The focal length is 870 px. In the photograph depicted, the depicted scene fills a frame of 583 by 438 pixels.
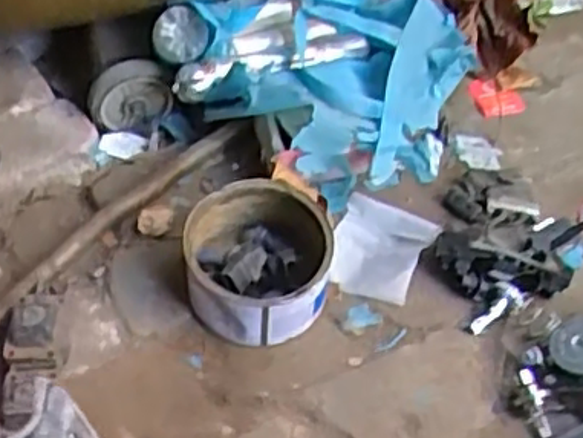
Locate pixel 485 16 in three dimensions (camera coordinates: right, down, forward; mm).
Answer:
(269, -281, 1200)

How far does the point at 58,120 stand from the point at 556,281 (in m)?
0.63

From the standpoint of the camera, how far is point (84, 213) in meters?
1.01

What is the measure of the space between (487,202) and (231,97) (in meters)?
0.33

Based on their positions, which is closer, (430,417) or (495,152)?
(430,417)

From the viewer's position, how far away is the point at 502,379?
2.998 feet

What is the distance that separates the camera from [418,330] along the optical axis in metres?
0.94

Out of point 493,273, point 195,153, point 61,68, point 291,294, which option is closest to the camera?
point 291,294

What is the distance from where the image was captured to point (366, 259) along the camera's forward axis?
3.249 feet

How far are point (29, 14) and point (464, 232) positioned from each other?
1.824ft

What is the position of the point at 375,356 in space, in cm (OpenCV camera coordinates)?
(8.8, 14.4, 92.2)

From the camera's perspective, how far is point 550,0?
4.248 feet

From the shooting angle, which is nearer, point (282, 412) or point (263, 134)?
point (282, 412)

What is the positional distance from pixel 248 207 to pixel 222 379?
19.1cm

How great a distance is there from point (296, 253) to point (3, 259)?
32.8 cm

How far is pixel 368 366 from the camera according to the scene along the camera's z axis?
0.91 metres

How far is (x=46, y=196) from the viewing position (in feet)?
3.39

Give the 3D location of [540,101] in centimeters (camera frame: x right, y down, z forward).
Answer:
(34.0, -16.0, 118.6)

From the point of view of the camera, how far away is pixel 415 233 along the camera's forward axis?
999mm

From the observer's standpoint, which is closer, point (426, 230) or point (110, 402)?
point (110, 402)

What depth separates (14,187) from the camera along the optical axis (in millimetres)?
1039

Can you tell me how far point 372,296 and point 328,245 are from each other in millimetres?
108

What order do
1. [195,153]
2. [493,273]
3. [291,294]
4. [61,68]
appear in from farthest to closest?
[61,68] > [195,153] > [493,273] > [291,294]
